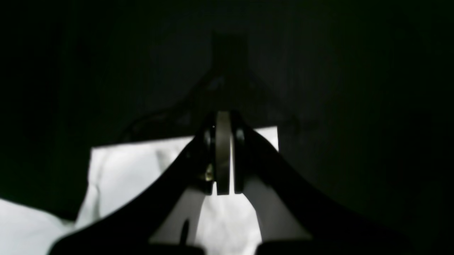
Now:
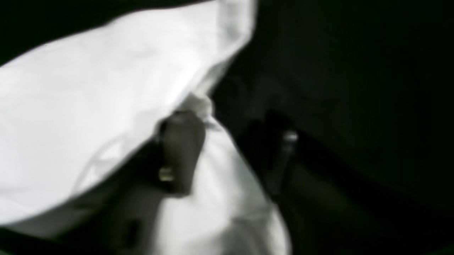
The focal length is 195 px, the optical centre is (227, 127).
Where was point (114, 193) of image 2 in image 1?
on the gripper
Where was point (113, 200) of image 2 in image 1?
on the gripper
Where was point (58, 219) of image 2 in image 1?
on the gripper
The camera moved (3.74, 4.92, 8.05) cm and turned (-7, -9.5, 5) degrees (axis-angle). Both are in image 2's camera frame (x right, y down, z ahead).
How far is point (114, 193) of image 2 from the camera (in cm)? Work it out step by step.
Match in image 1: it moves with the camera, so can't triangulate
Estimated depth ≈ 5.8 cm
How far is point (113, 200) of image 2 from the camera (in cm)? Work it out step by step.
Match in image 1: it moves with the camera, so can't triangulate
Estimated depth ≈ 5.6 cm
